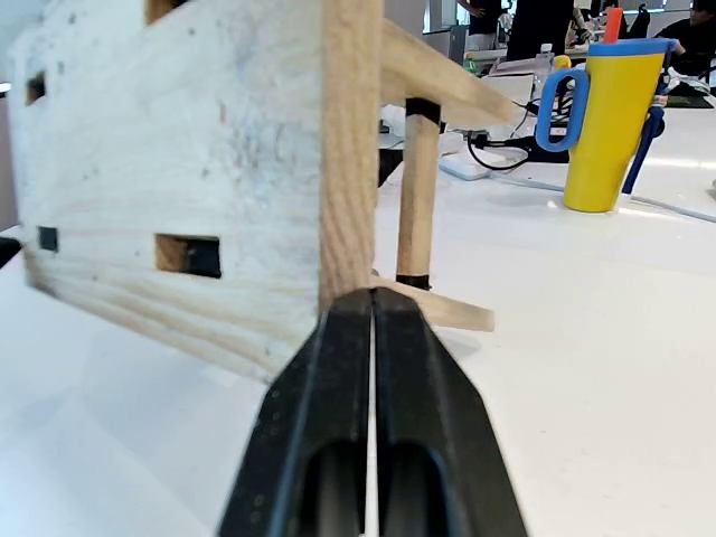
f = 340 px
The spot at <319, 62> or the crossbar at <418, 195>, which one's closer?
The spot at <319, 62>
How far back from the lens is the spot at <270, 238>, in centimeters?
Approx. 10.9cm
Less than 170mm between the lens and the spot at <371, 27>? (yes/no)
Yes
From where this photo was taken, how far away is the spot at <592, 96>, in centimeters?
Approx. 42.4cm
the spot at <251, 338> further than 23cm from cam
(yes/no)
No
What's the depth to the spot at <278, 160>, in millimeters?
Approx. 104mm
